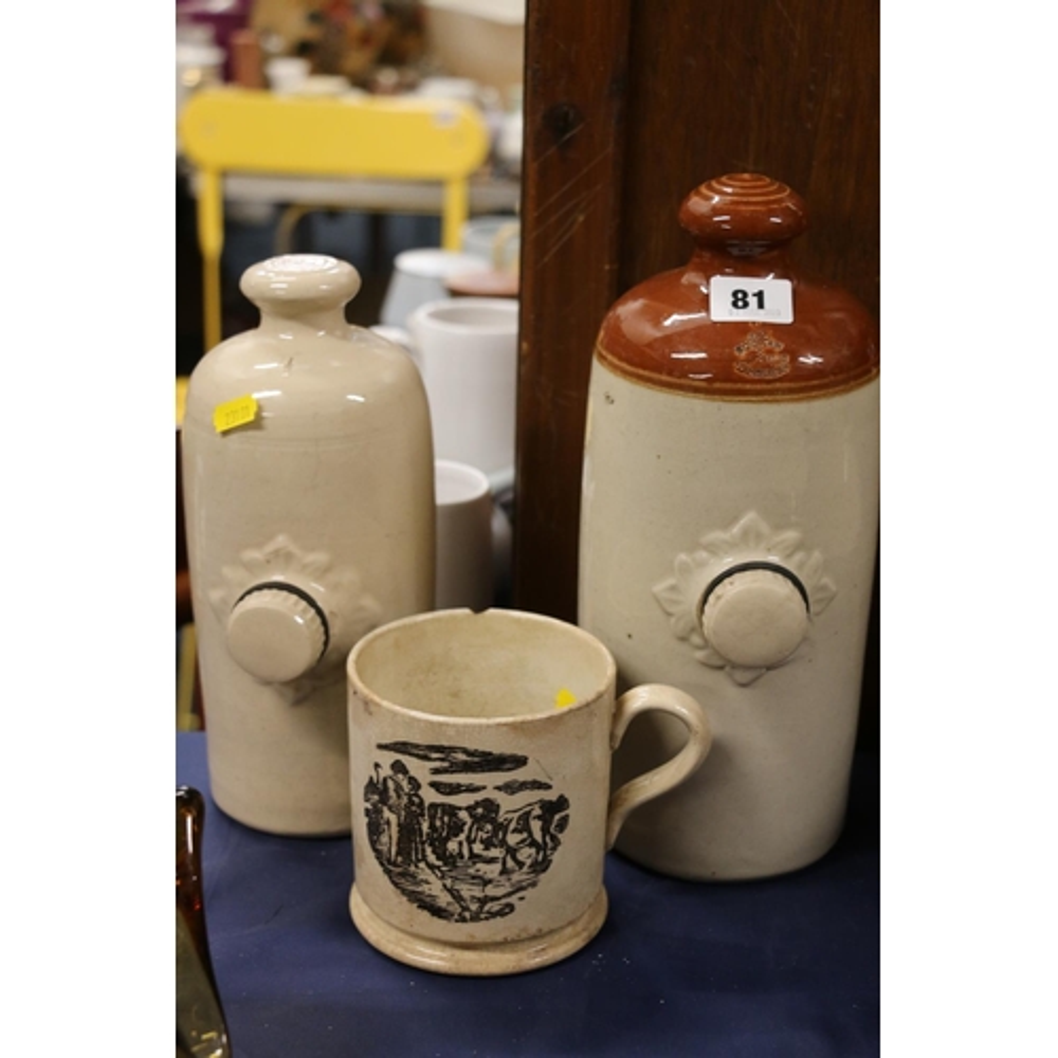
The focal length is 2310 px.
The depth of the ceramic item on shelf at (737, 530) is 89.8cm.
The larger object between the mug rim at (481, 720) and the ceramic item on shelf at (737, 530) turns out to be the ceramic item on shelf.
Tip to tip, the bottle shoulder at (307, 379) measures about 9.3cm.
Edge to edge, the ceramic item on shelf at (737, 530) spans 11.4cm.
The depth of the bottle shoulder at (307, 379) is 91.7cm.
